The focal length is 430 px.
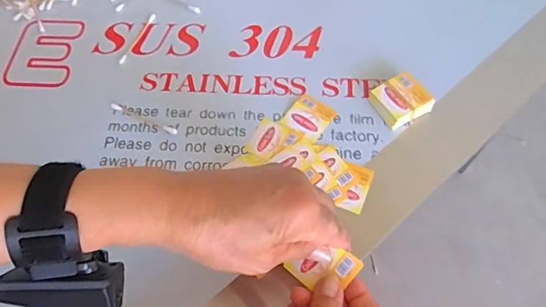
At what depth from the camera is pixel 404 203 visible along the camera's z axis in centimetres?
37.4

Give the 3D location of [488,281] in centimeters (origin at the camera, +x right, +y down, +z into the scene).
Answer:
(38.2, 22.6, 77.7)

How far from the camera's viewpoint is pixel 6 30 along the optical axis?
18.54 inches

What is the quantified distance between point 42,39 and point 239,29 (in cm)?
21.4

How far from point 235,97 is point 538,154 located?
2.447ft

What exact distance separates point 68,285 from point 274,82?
10.36 inches

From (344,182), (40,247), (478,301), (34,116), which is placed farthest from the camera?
(478,301)

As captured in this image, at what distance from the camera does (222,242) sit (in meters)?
0.242

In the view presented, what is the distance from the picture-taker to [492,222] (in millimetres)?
819

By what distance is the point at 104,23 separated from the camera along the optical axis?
473 millimetres

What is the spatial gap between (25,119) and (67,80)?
0.058 metres

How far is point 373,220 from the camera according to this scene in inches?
14.44

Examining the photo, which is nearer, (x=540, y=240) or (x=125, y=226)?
(x=125, y=226)

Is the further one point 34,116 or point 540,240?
point 540,240

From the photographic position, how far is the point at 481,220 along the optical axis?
32.29 inches

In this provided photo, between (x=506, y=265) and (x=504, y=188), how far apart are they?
15.2cm

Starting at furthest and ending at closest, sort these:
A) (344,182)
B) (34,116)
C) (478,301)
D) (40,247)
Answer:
(478,301)
(34,116)
(344,182)
(40,247)

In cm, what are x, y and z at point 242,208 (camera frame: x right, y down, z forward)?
(-1.7, 3.1, 24.3)

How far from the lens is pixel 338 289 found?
292mm

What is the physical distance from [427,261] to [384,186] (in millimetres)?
481

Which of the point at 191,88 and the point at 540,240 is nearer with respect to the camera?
the point at 191,88

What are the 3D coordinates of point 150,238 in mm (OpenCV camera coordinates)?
(-68, 47, 239)

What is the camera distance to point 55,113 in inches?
16.55
